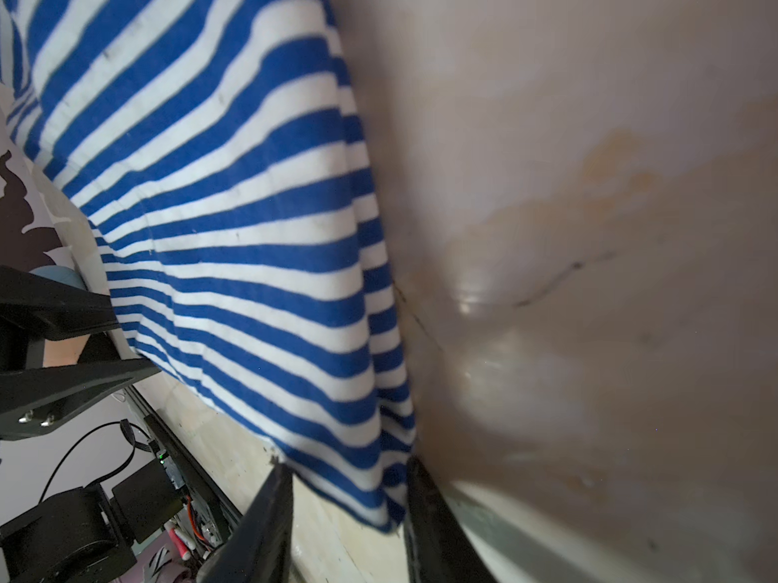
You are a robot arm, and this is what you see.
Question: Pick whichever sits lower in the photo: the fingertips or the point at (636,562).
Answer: the point at (636,562)

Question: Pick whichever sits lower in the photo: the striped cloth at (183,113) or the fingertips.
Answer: the fingertips

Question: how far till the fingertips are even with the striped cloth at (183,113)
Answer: 0.014 meters

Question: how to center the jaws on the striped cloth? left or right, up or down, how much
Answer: 0.035 meters left; 0.087 meters up

